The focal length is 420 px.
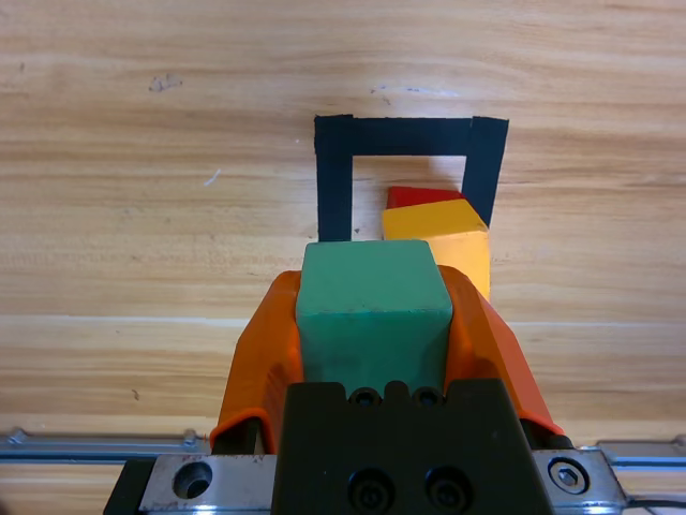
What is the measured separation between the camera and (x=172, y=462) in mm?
81

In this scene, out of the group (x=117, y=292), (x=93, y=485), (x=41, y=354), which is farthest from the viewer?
(x=93, y=485)

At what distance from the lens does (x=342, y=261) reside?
0.446 ft

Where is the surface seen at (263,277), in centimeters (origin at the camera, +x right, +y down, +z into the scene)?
(-5.0, 1.0, 26.6)

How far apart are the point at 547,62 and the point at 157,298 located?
0.864 ft

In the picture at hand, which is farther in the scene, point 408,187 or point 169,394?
point 169,394

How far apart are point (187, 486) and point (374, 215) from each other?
0.188 meters

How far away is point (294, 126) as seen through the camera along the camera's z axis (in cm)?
22.4

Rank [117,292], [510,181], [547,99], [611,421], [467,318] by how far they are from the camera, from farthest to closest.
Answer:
[611,421] → [117,292] → [510,181] → [547,99] → [467,318]

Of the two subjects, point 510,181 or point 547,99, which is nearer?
point 547,99

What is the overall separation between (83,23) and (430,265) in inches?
8.05

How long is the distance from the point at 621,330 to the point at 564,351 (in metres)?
0.039

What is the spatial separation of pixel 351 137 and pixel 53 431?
32.5 cm

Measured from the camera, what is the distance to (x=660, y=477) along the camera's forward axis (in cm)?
34.1

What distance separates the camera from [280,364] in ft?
0.340

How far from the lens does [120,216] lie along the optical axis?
9.74 inches

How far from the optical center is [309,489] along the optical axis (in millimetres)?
65

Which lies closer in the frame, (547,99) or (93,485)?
(547,99)

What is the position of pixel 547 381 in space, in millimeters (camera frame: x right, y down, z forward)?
(150, 88, 306)

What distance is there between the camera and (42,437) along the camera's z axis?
0.331 m

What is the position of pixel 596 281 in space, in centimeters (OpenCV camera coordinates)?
(16.3, 1.3, 26.7)

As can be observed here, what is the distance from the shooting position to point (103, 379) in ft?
1.003

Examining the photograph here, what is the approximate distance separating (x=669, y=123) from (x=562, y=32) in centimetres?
8.0
